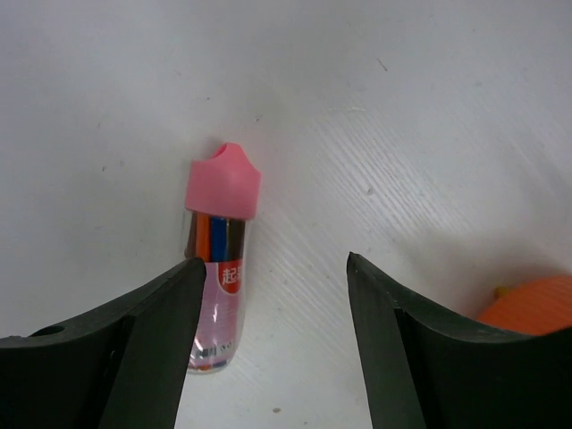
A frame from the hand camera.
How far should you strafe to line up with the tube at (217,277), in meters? 0.033 meters left.
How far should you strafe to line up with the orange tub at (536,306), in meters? 0.157 meters right.
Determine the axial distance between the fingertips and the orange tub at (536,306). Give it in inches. Approx. 0.5 inches.
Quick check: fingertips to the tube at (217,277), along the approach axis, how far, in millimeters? Approx. 19 millimeters.
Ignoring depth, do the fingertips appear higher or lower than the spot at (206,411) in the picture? Higher.
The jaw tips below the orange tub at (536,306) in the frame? No.
